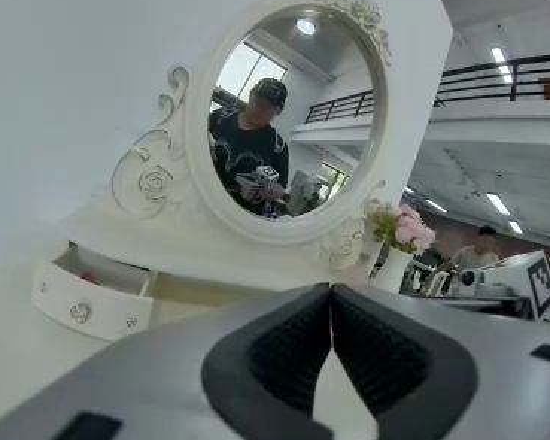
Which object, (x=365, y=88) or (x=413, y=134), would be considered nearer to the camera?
(x=365, y=88)

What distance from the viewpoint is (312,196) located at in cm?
58.8

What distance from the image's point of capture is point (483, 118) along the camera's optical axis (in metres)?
1.777

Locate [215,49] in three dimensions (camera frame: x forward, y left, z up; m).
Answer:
(0.380, 0.139, 0.332)

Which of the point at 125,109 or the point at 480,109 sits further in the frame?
the point at 480,109

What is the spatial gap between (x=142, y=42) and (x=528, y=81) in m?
3.700

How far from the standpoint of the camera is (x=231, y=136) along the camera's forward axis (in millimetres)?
474

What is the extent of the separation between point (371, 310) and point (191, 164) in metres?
0.442

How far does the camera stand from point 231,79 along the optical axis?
428 millimetres

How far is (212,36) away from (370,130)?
1.638 feet

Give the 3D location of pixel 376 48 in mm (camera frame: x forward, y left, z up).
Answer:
(468, -268, 479)

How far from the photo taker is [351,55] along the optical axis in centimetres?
50.4

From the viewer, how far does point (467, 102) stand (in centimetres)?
200.7

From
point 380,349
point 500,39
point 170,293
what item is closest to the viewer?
point 380,349

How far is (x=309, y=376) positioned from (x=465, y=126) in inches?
128.45

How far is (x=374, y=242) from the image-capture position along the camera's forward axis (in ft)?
2.251

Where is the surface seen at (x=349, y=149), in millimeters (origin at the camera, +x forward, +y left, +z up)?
(597, -211, 199)

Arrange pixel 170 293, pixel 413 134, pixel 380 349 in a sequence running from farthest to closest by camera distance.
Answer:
pixel 413 134 → pixel 170 293 → pixel 380 349

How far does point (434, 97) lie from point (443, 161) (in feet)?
10.884

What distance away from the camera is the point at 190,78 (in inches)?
15.26

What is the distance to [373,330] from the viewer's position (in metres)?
0.077

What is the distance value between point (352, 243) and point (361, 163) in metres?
0.240

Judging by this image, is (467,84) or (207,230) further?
(467,84)
